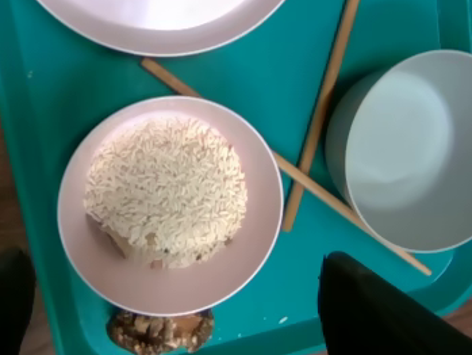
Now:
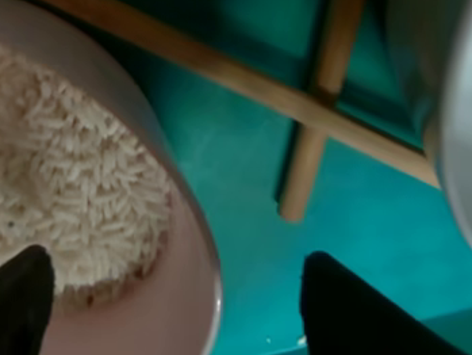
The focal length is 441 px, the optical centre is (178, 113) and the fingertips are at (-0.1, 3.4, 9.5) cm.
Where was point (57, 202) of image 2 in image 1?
[205, 198]
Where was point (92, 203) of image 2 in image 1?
[217, 201]
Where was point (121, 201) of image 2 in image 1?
[228, 202]
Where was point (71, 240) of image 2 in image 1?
[206, 216]
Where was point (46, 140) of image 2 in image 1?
[206, 171]
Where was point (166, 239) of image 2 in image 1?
[242, 222]
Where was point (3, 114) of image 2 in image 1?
[192, 159]
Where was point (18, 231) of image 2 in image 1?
[187, 208]
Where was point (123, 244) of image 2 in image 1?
[225, 222]
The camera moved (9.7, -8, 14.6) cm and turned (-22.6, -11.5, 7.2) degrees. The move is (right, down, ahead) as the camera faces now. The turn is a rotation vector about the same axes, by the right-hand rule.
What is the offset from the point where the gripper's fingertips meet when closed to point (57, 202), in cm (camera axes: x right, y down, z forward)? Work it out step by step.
Same point in image 1: (205, 198)
Lens distortion: small
With the camera's turn undone = (205, 198) rotated by (22.6, 11.5, -7.2) degrees = (297, 11)
Parallax in x = 297 - 57 = 240 px
Pixels from centre = 297 - 178 = 119 px
Depth = (focal length * move right - pixels from centre * move ahead) / parallax = (441 * 9.7 - 119 * 14.6) / 240 = (4277.7 - 1737.4) / 240 = 2540.3 / 240 = 10.6 cm
Right of the camera = (x - centre x) * depth / focal length = (57 - 178) * 10.6 / 441 = -2.9 cm
Down from the camera = (y - centre y) * depth / focal length = (202 - 113) * 10.6 / 441 = 2.1 cm
Offset = (right, down, depth) - fingertips = (-2.9, 2.1, 10.6) - (-0.1, 3.4, 9.5) = (-2.8, -1.3, 1.1) cm
Is that point where the fingertips would close? maybe
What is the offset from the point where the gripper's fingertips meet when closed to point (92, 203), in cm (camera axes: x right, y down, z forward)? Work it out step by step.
Same point in image 1: (217, 201)
Lens distortion: small
With the camera's turn undone = (217, 201) rotated by (22.6, 11.5, -7.2) degrees = (310, 13)
Parallax in x = 310 - 92 = 218 px
Pixels from centre = 310 - 178 = 132 px
Depth = (focal length * move right - pixels from centre * move ahead) / parallax = (441 * 9.7 - 132 * 14.6) / 218 = (4277.7 - 1927.2) / 218 = 2350.5 / 218 = 10.8 cm
Right of the camera = (x - centre x) * depth / focal length = (92 - 178) * 10.8 / 441 = -2.1 cm
Down from the camera = (y - centre y) * depth / focal length = (203 - 113) * 10.8 / 441 = 2.2 cm
Offset = (right, down, depth) - fingertips = (-2.1, 2.2, 10.8) - (-0.1, 3.4, 9.5) = (-2.0, -1.2, 1.3) cm
Is that point where the fingertips would close? no
